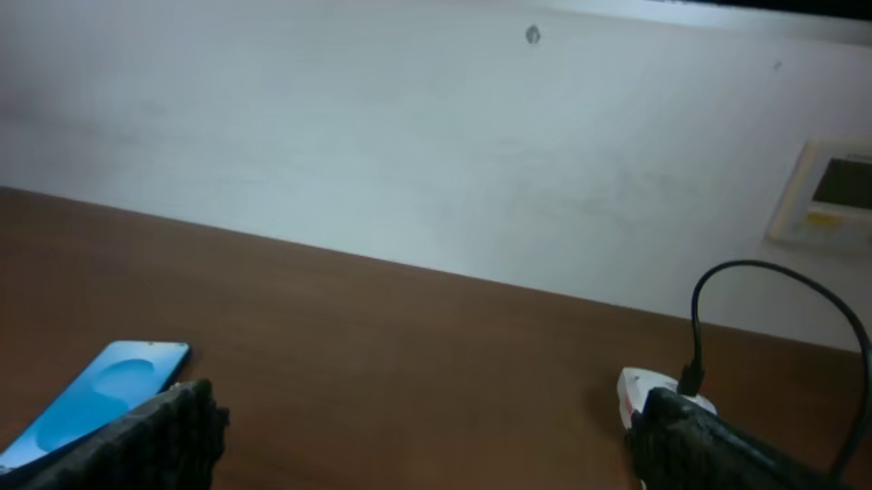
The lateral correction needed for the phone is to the left.
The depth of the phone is 0.391 m.
